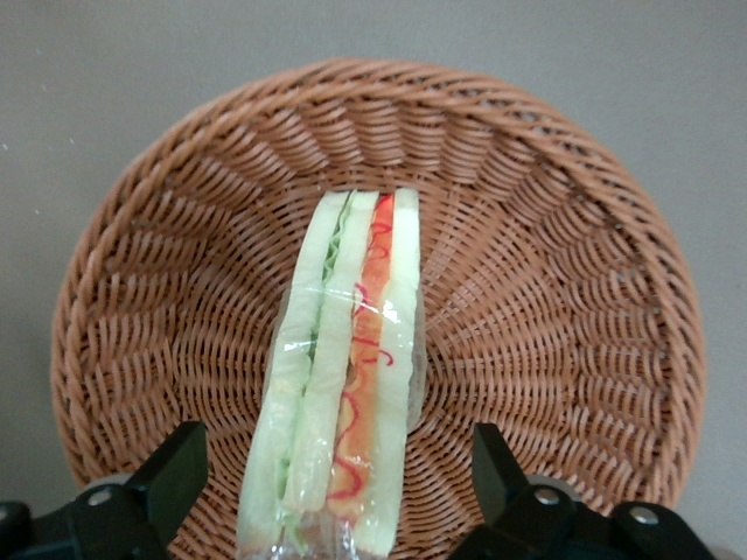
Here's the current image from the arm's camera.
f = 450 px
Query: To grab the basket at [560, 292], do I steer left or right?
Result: Right
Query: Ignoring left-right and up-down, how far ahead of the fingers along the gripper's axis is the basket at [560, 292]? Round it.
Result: 0.08 meters
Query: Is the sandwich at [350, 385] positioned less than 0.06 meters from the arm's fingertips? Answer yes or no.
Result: Yes
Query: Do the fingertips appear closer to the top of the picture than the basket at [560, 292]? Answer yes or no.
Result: No
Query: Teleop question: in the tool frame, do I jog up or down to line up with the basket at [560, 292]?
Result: Up
